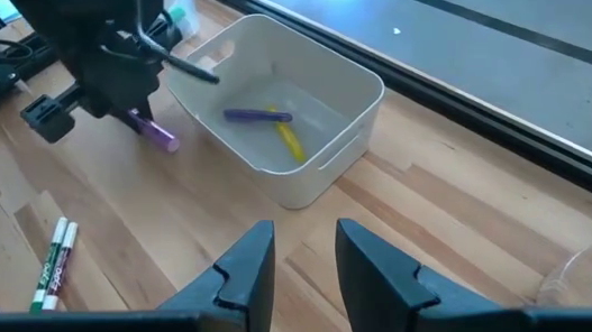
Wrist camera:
(1) Is 'go right' good advice for getting the gripper to the green marker at <46, 275>, judging by the camera view?
Solution: No.
(2) Scanning the photo from right to left, which object comes up first: the green marker at <46, 275> or the yellow marker at <288, 136>?
Solution: The yellow marker.
(3) Would the purple marker at <153, 131> mostly fit inside a crop of the image's left half?
Solution: Yes.
(4) Imagine a barrier running down the right edge of the frame. Which would be nearer to it sideways, the yellow marker at <288, 136> or the purple marker at <153, 131>?
Solution: The yellow marker.
(5) If you faced the camera, which of your ears, right or left, would be nearer to the pink-and-white marker at <66, 248>?
Solution: Right.
(6) If the camera image were accidentally flipped horizontally twice, which side of the gripper would the pink-and-white marker at <66, 248> be on, right or left?
Solution: Left.
